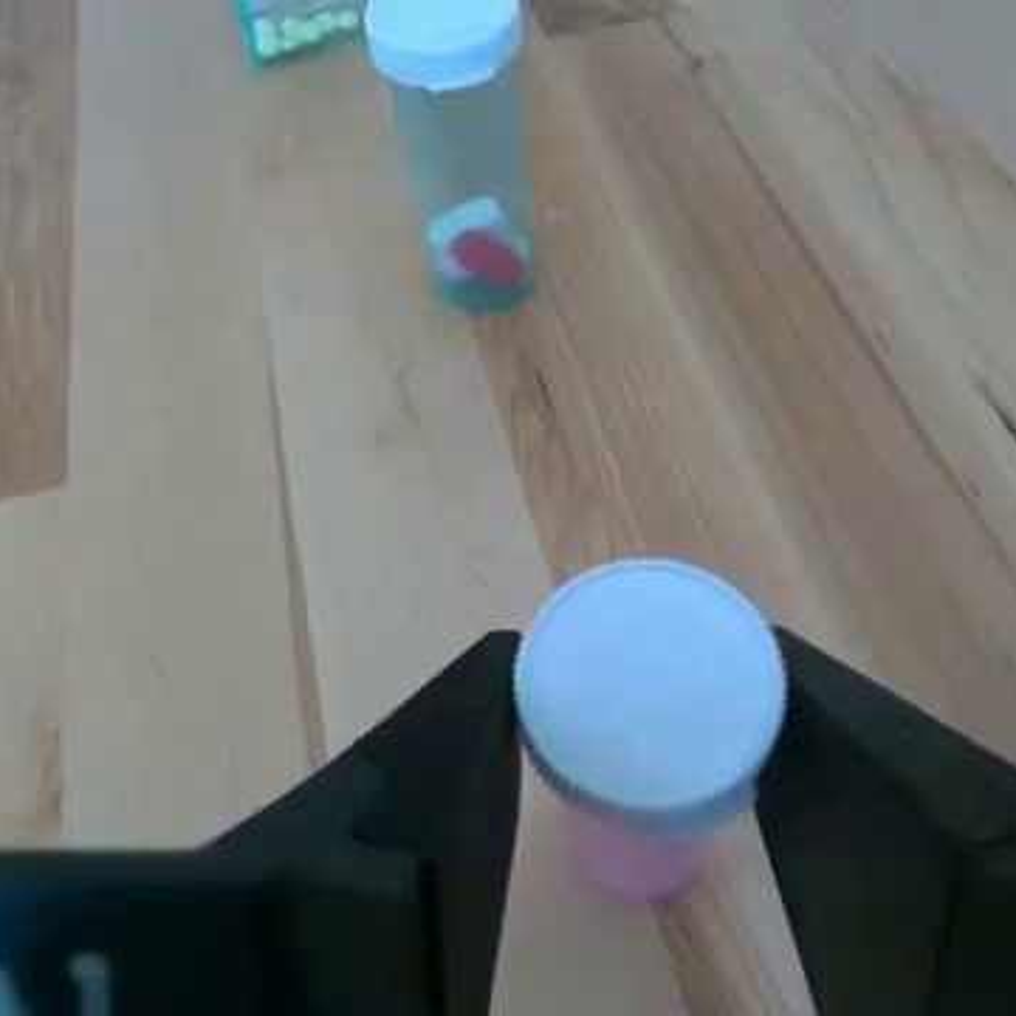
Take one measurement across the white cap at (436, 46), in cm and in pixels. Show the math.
Actual span ~ 2.5 cm
Endpoints: (371, 46), (517, 46)
Span in the image = 517 - 371 = 146 px
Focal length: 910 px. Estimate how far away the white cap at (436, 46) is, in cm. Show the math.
Distance = focal length * actual span / span in the image = 910 * 2.5 / 146 = 15.6 cm
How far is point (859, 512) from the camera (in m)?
0.169
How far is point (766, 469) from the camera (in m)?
0.176
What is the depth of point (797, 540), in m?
0.167
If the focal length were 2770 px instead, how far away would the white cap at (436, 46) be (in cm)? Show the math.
Distance = focal length * actual span / span in the image = 2770 * 2.5 / 146 = 47.4 cm
